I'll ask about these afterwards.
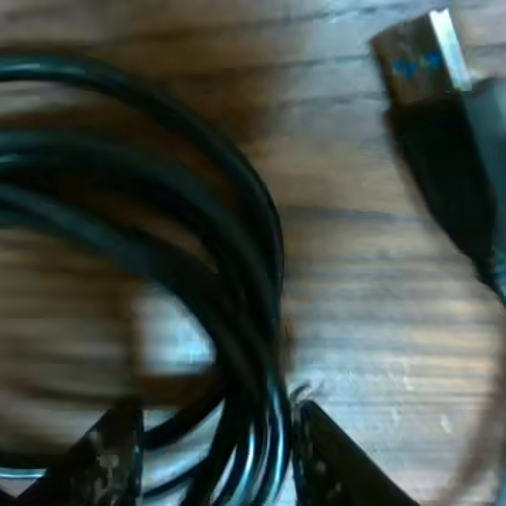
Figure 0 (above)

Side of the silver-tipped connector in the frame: right.
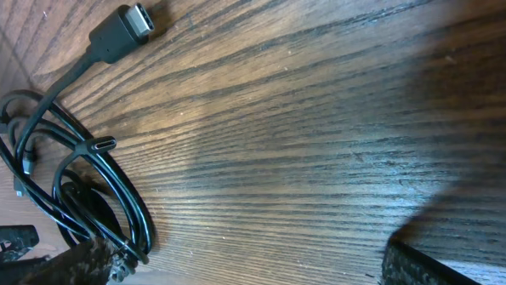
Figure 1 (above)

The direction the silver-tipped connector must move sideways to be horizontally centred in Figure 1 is right.
